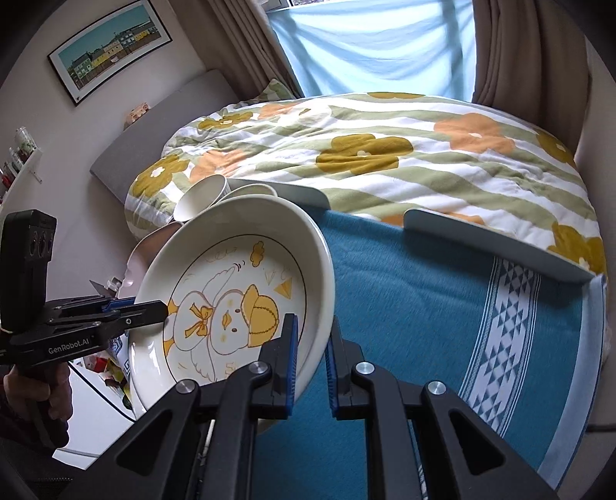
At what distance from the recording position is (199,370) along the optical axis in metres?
0.14

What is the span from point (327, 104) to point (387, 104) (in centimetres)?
25.7

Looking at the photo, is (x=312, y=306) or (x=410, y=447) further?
(x=312, y=306)

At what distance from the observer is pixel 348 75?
103.6cm

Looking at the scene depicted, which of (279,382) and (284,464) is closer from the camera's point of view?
(279,382)

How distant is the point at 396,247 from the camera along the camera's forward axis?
0.25 meters

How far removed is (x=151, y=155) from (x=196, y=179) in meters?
0.50

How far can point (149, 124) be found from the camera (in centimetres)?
92.7

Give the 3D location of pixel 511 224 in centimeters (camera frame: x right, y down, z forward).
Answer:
(44.9, -8.8, 37.8)

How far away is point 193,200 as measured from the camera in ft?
1.27

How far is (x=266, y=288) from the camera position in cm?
15.6

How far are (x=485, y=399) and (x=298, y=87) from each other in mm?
1707

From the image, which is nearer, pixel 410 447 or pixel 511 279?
pixel 410 447

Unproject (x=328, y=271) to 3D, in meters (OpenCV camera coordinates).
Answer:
(0.009, 0.004, 0.113)

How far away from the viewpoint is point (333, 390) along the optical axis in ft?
0.24

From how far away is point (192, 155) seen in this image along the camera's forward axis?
3.022 feet

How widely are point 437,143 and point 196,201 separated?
673 mm

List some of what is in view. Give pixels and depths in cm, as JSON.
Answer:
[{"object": "floral quilt", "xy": [385, 154], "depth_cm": 62.4}, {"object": "teal cloth", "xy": [424, 307], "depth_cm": 21.1}]
